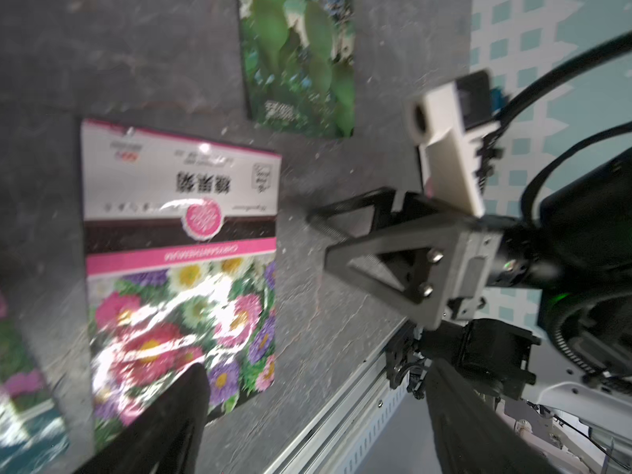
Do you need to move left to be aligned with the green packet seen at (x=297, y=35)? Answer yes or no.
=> yes
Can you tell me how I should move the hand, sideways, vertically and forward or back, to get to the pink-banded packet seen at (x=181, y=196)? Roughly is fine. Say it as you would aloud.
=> left: eight centimetres, up: three centimetres, forward: eight centimetres
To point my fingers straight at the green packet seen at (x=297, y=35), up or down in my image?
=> up
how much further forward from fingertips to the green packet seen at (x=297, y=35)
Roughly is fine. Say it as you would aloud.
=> nineteen centimetres
